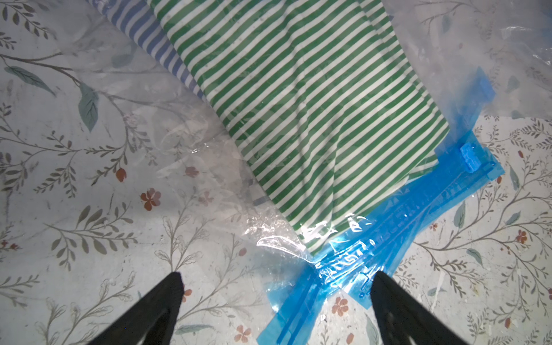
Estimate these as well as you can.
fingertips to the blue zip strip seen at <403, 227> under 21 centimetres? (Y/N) Y.
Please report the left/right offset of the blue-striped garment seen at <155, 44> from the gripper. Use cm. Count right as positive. -11.2
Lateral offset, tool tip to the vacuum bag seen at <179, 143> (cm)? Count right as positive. -8.8
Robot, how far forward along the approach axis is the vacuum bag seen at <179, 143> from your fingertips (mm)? 106
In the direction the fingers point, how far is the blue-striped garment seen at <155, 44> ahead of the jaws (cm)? 14.8
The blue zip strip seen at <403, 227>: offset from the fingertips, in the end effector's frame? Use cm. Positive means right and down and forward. [12.2, 4.0, 8.0]
